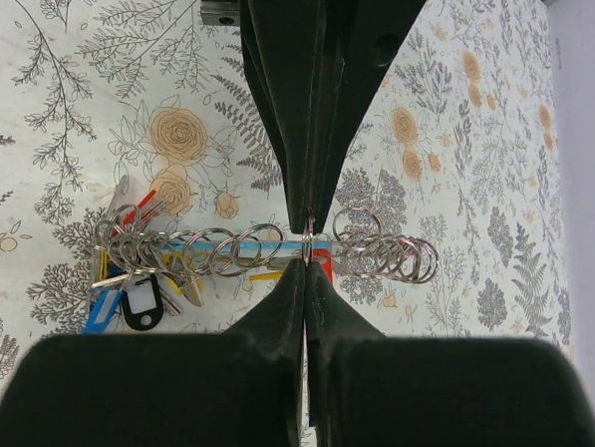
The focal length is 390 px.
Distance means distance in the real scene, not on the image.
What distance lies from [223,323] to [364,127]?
218 millimetres

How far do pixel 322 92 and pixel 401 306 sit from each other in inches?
10.90

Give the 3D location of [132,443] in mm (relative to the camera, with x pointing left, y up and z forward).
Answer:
(12, -16, 29)

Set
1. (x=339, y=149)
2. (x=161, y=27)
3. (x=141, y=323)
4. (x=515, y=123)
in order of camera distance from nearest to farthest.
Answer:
1. (x=339, y=149)
2. (x=141, y=323)
3. (x=161, y=27)
4. (x=515, y=123)

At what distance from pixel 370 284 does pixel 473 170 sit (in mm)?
224

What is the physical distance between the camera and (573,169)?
608 mm

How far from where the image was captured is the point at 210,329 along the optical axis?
10.05 inches

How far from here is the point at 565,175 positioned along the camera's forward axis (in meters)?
0.610

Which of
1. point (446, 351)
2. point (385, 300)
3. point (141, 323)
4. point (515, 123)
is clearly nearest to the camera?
point (446, 351)

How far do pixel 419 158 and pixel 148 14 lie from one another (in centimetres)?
27.7

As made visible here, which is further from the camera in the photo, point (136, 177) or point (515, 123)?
point (515, 123)

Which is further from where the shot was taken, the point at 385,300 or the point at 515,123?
the point at 515,123

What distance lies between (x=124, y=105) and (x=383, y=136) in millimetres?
233

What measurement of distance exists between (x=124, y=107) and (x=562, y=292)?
60.1cm

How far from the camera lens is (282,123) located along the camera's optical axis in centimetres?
12.7

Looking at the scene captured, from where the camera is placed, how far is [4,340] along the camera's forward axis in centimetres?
19.6

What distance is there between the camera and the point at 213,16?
15.4 cm

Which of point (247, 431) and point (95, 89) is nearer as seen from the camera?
point (247, 431)

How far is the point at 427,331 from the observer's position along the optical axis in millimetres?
371

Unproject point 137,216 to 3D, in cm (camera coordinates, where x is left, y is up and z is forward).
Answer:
(9.4, 0.4, 23.0)

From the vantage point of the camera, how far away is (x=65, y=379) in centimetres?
3.2

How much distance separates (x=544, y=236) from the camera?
540 mm

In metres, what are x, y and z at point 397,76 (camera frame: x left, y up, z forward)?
(-0.104, 0.154, 0.404)
